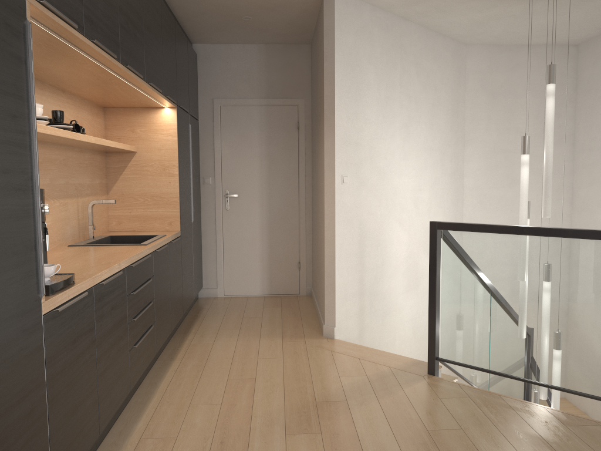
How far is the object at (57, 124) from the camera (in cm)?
301.9
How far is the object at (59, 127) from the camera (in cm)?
302.3
